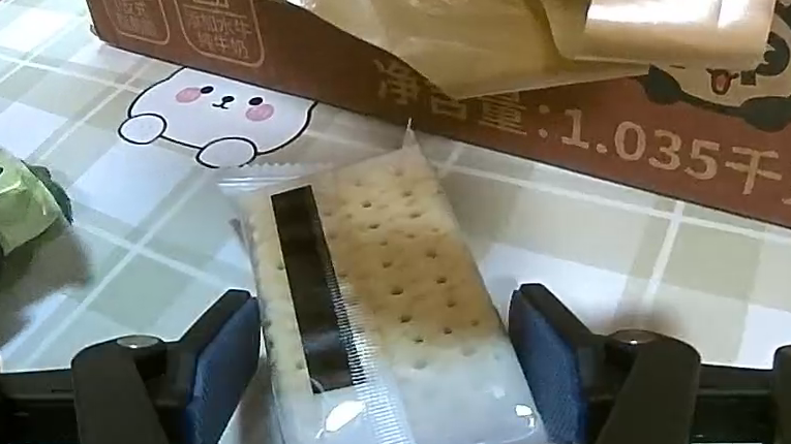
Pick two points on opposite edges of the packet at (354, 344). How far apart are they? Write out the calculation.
Physical span: about 4.0 cm
Endpoints: (269, 362), (497, 315)
Span in the image = sqrt((497 - 269)^2 + (362 - 315)^2) = 233 px
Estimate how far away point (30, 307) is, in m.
0.189
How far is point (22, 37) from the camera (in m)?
0.322
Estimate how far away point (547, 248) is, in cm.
18.3
